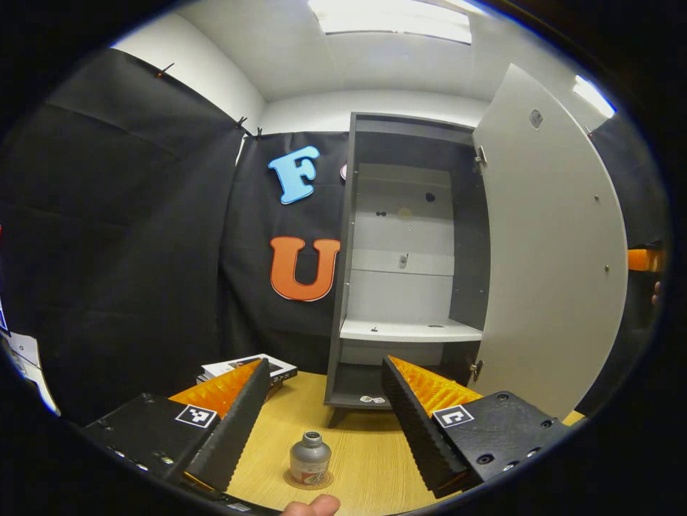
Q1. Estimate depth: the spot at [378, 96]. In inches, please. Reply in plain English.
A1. Estimated at 60.6 inches.

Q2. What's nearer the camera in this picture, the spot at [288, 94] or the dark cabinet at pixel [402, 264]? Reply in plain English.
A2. The dark cabinet at pixel [402, 264] is the nearer one.

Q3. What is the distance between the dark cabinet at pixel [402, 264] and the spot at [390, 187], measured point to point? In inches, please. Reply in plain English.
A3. I'd say 11.4 inches.

